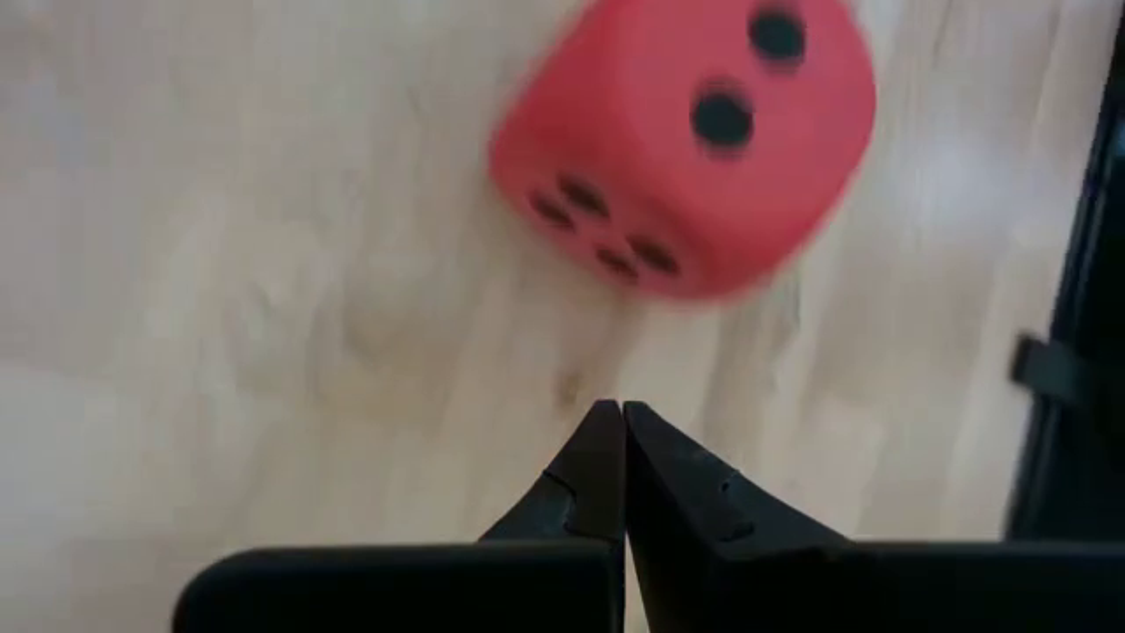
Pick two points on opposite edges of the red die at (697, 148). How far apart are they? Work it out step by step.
Physical span: about 9.5 cm
Opposite edges: (493, 148), (863, 148)
Apparent span = 863 - 493 = 370 px
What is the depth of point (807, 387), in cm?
23.5
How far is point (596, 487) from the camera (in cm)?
7.1
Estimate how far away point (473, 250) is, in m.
0.190
